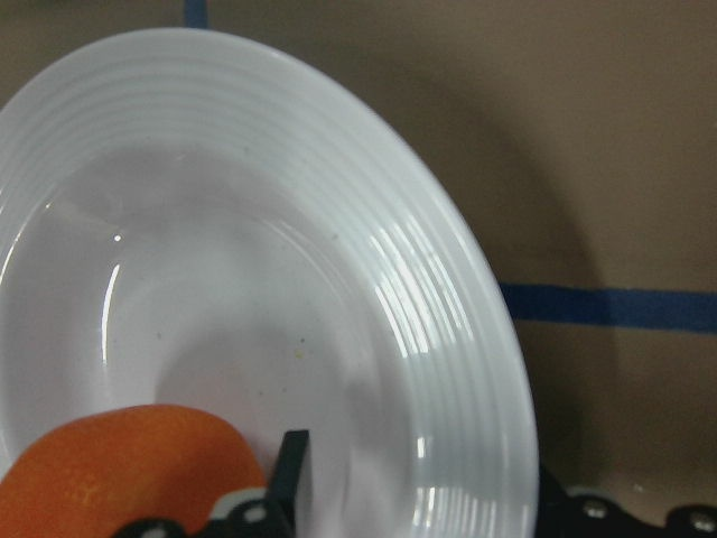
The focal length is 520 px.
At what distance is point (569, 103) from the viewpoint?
0.13 meters

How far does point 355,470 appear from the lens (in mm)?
158

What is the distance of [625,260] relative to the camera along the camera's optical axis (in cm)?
13.0

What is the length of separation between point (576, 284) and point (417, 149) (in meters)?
0.06

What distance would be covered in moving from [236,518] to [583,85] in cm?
12.8

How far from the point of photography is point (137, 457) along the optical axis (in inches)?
5.29

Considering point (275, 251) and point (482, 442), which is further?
point (275, 251)

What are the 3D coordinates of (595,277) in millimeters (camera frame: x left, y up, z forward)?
(-60, -2, 133)

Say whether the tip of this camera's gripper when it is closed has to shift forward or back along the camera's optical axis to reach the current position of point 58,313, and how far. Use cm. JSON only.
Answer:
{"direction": "forward", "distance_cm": 3.4}

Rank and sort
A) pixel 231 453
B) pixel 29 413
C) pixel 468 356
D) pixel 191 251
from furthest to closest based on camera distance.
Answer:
pixel 29 413
pixel 191 251
pixel 231 453
pixel 468 356

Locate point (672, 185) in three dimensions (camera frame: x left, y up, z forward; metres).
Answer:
(-0.074, 0.020, 0.124)

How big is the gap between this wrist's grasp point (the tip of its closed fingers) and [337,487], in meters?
0.02

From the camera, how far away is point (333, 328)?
15.5 cm

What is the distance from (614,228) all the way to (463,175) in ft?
0.13

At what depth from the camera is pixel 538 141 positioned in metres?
0.14

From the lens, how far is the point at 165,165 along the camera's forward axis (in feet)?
0.52

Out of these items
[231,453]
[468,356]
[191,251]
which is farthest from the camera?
[191,251]

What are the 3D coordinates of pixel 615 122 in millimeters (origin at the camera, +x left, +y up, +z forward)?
(-62, 36, 128)

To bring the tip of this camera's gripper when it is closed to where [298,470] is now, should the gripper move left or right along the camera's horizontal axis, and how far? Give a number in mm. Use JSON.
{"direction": "left", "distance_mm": 28}

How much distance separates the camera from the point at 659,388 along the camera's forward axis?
129 mm

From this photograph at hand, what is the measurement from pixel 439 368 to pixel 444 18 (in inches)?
3.70

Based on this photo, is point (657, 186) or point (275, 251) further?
point (275, 251)

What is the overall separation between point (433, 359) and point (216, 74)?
0.09 m

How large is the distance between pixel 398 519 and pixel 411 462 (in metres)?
0.02

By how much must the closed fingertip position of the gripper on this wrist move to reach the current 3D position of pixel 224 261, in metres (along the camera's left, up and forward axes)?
(0.056, 0.060, 0.009)

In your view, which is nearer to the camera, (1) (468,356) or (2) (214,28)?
(1) (468,356)

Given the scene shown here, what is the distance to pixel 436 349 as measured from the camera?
0.12 metres
